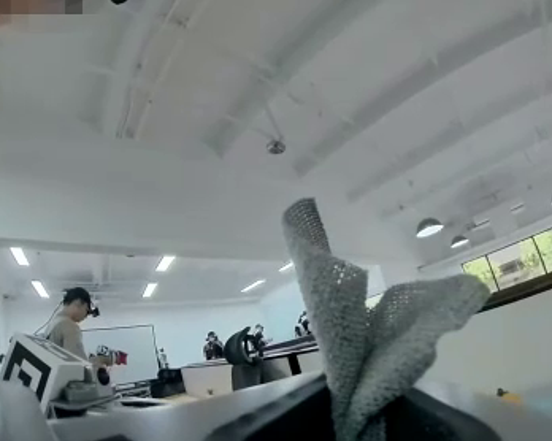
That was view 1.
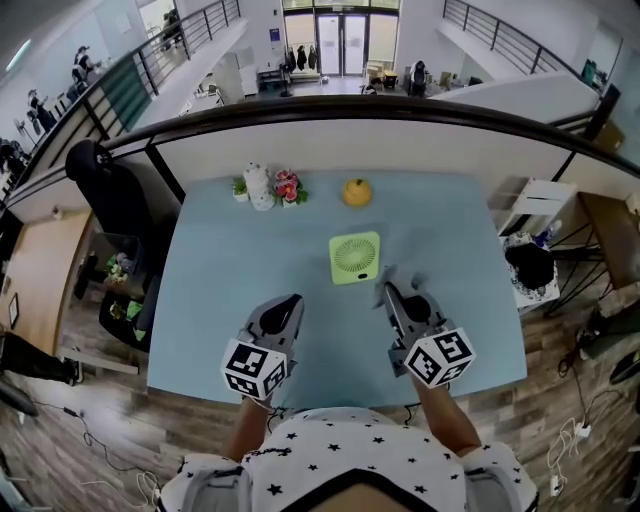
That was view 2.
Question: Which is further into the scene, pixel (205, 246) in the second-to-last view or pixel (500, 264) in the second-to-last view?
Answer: Pixel (500, 264) in the second-to-last view is deeper.

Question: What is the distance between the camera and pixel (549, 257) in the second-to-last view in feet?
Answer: 10.0 ft.

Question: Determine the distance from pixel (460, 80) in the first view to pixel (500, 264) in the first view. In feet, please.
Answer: Around 14.9 ft, point to point.

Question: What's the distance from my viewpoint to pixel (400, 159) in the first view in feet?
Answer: Its depth is about 13.1 ft.

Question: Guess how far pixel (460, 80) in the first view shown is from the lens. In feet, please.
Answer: Somewhere near 7.9 ft.

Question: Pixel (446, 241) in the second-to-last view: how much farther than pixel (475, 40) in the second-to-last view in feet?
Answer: I'd say 10.5 ft.

